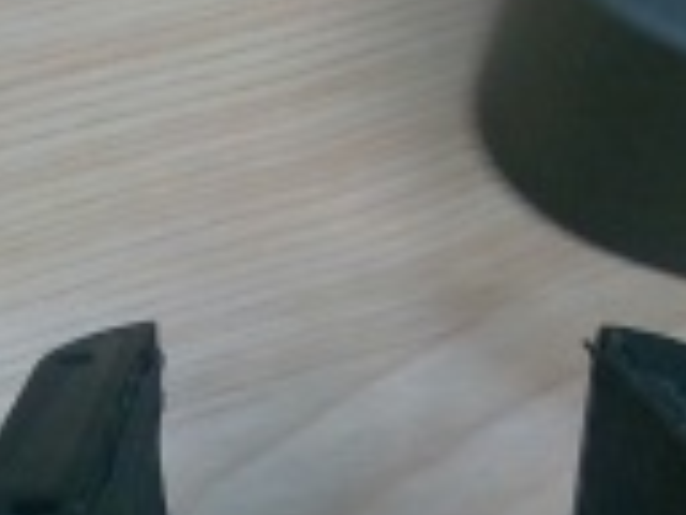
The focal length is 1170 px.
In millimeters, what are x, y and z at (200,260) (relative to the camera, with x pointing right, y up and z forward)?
(-20, -1, 164)

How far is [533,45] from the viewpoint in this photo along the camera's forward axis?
151mm

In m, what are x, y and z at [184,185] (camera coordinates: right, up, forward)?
(-0.023, 0.010, 0.170)

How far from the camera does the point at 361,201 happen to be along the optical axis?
17.1 centimetres

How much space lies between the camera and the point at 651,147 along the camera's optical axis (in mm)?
148

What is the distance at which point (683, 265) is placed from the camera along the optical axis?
0.164 meters

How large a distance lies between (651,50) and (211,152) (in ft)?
0.218

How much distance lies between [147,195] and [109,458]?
0.092 m

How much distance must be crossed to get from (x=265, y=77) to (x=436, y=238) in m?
0.038

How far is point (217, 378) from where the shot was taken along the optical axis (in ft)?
0.504

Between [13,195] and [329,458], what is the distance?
0.060m

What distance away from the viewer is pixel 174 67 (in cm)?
18.3

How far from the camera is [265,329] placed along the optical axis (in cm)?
15.8

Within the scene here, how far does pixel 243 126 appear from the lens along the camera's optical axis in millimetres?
177

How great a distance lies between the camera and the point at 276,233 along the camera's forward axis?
6.58 inches

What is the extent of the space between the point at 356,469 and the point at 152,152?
0.058m

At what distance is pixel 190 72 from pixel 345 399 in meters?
0.060

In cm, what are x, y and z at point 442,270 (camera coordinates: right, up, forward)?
(1.4, -0.2, 16.6)
